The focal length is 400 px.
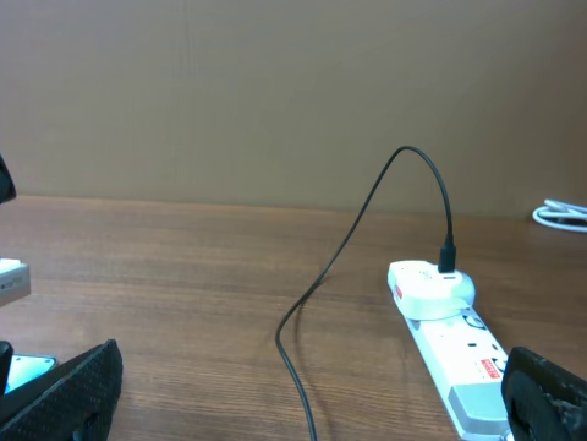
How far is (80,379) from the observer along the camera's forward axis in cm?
8.0

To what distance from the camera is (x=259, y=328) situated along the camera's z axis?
0.386 metres

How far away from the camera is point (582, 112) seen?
0.542m

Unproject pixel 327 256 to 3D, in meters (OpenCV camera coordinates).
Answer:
(0.044, 0.046, 0.511)

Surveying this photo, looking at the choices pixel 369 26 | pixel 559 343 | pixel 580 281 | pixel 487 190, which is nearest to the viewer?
pixel 559 343

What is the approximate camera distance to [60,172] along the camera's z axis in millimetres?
681

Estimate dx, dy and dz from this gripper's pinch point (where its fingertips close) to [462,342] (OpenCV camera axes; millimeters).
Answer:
(140, 69, 236)

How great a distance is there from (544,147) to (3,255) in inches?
29.90

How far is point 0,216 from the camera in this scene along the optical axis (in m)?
0.625

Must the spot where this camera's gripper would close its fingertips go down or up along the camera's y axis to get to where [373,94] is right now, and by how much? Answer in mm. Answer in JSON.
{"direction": "up", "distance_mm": 216}

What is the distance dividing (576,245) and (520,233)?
0.241ft

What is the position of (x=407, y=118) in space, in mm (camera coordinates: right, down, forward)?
(169, -150, 576)

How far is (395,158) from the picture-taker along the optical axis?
0.606 m

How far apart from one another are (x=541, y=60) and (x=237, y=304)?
1.675ft

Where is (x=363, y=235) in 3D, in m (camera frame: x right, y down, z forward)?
(0.101, 0.022, 0.564)

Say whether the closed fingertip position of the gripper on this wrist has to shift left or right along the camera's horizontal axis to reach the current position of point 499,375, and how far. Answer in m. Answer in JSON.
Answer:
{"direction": "right", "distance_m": 0.155}

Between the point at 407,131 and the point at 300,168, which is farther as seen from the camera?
the point at 300,168

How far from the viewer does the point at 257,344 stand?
36.7 cm

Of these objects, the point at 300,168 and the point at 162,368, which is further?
the point at 300,168

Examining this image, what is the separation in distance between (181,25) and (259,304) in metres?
0.402

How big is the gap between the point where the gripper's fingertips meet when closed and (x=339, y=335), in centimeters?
29.6

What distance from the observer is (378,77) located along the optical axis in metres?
0.556

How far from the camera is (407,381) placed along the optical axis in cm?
32.6

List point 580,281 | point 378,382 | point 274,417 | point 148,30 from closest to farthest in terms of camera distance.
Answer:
point 274,417
point 378,382
point 580,281
point 148,30

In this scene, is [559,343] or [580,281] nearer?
[559,343]

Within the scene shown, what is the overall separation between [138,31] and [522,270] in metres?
0.609

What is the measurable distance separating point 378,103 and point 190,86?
0.914 ft
